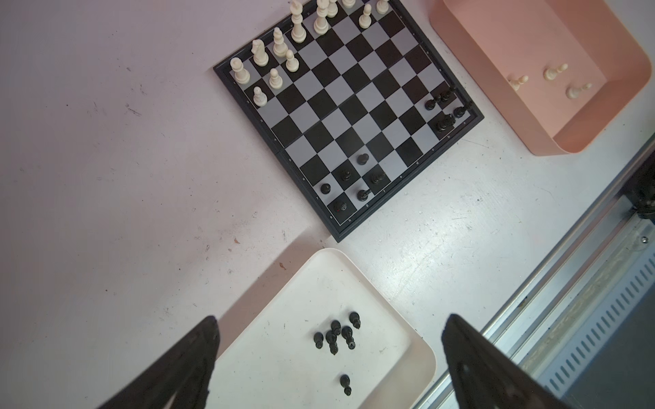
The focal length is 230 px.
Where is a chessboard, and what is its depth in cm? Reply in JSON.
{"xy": [346, 112], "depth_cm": 28.8}
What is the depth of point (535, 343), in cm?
30.9
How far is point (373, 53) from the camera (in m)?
0.30
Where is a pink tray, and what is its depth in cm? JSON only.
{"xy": [508, 39], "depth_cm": 33.5}
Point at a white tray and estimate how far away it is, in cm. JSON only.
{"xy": [271, 371], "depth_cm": 27.5}
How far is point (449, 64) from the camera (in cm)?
32.7
